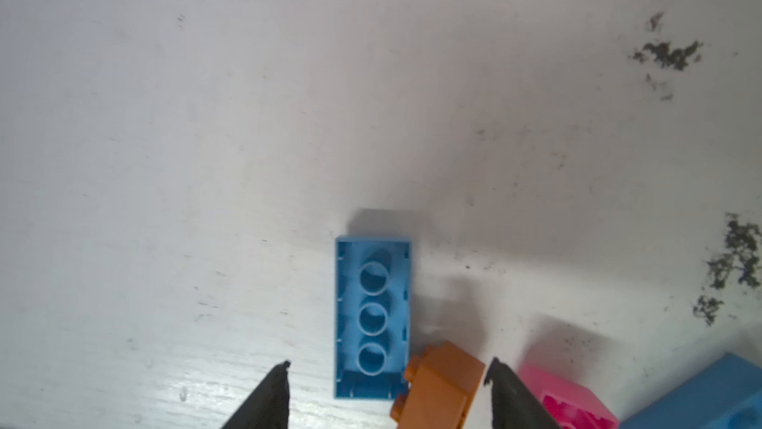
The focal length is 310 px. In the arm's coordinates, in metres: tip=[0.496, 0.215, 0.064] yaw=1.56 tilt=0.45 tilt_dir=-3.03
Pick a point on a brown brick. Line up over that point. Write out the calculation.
Brown brick: pixel (439, 404)
Spot straight below the gripper: (394, 327)
Offset right in the image: about 0.017 m
Offset up in the image: about -0.020 m
Image right, in the arm's axes = (cos(yaw), sin(yaw)) = (cos(1.56), sin(1.56)) = (0.011, 1.000)
Image up, in the arm's axes = (-sin(yaw), cos(yaw)) = (-1.000, 0.011)
Move = offset right * image right + offset up * image up = 0.017 * (0.011, 1.000) + (-0.020) * (-1.000, 0.011) = (0.020, 0.017) m
New position = tip + move = (0.496, 0.215) + (0.020, 0.017) = (0.516, 0.232) m
Length of the move = sqrt(0.020^2 + 0.017^2) = 0.026 m
Lined up before moving (within 0.02 m)? 0.026 >= 0.02, so no
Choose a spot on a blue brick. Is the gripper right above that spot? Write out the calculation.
Blue brick: pixel (371, 313)
Spot straight below the gripper: (394, 327)
Offset right in the image: about -0.010 m
Offset up in the image: about 0.006 m
Image right, in the arm's axes = (cos(yaw), sin(yaw)) = (cos(1.56), sin(1.56)) = (0.011, 1.000)
Image up, in the arm's axes = (-sin(yaw), cos(yaw)) = (-1.000, 0.011)
Move = offset right * image right + offset up * image up = -0.010 * (0.011, 1.000) + 0.006 * (-1.000, 0.011) = (-0.006, -0.010) m
New position = tip + move = (0.496, 0.215) + (-0.006, -0.010) = (0.490, 0.205) m
Length of the move = sqrt((-0.006)^2 + (-0.010)^2) = 0.012 m
Lined up (within 0.02 m)? 0.012 < 0.02, so yes
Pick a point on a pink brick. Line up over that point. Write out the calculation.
Pink brick: pixel (569, 409)
Spot straight below the gripper: (394, 327)
Offset right in the image: about 0.070 m
Offset up in the image: about -0.028 m
Image right, in the arm's axes = (cos(yaw), sin(yaw)) = (cos(1.56), sin(1.56)) = (0.011, 1.000)
Image up, in the arm's axes = (-sin(yaw), cos(yaw)) = (-1.000, 0.011)
Move = offset right * image right + offset up * image up = 0.070 * (0.011, 1.000) + (-0.028) * (-1.000, 0.011) = (0.029, 0.070) m
New position = tip + move = (0.496, 0.215) + (0.029, 0.070) = (0.525, 0.285) m
Length of the move = sqrt(0.029^2 + 0.070^2) = 0.076 m
Lined up before moving (within 0.02 m)? 0.076 >= 0.02, so no
